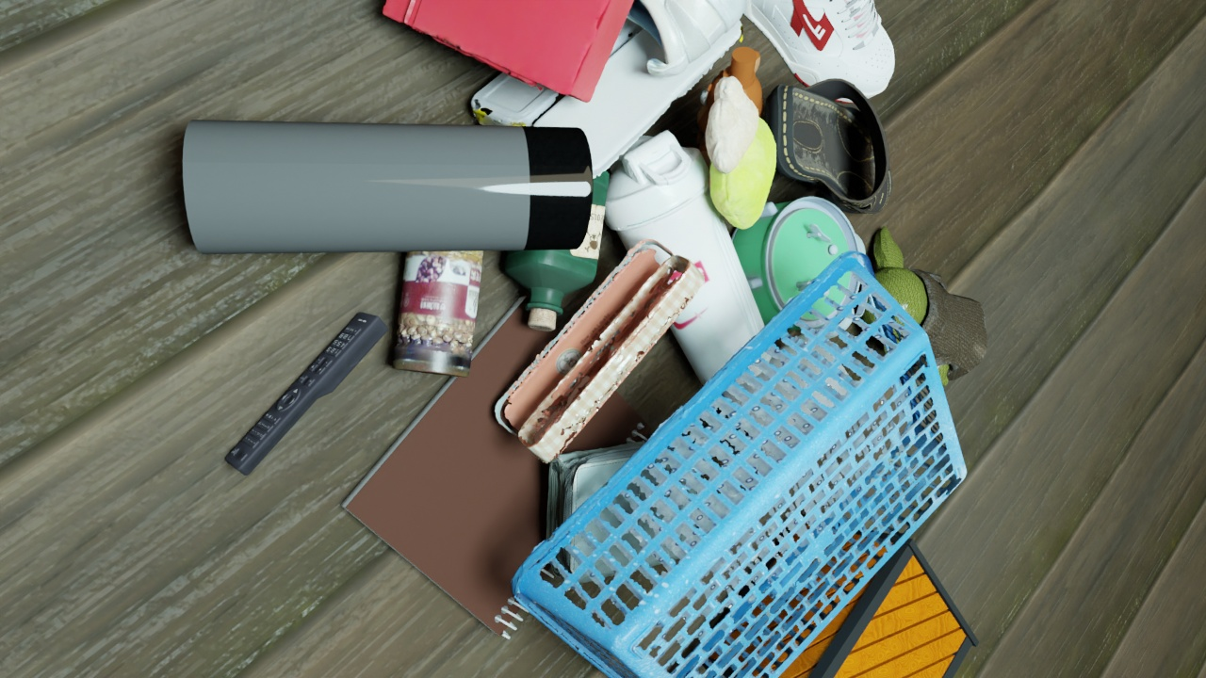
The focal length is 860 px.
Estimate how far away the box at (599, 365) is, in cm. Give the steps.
Opposite edges: (679, 255), (518, 440)
Real size parallel to the image plane ≈ 18.4 cm
Size in pixels = sqrt((679 - 518)^2 + (440 - 255)^2) = 245 px
Depth = focal length * real size / size in pixels = 860 * 18.4 / 245 = 64.6 cm
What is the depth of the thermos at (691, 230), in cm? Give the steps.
Opposite edges: (628, 150), (744, 346)
Real size parallel to the image plane ≈ 19.2 cm
Size in pixels = sqrt((744 - 628)^2 + (346 - 150)^2) = 228 px
Depth = focal length * real size / size in pixels = 860 * 19.2 / 228 = 72.4 cm
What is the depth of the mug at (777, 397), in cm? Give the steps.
Opposite edges: (834, 343), (732, 449)
Real size parallel to the image plane ≈ 13.4 cm
Size in pixels = sqrt((834 - 732)^2 + (449 - 343)^2) = 147 px
Depth = focal length * real size / size in pixels = 860 * 13.4 / 147 = 78.4 cm
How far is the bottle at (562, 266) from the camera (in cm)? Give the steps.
Opposite edges: (502, 268), (609, 177)
Real size parallel to the image plane ≈ 10.9 cm
Size in pixels = sqrt((609 - 502)^2 + (268 - 177)^2) = 140 px
Depth = focal length * real size / size in pixels = 860 * 10.9 / 140 = 67.0 cm
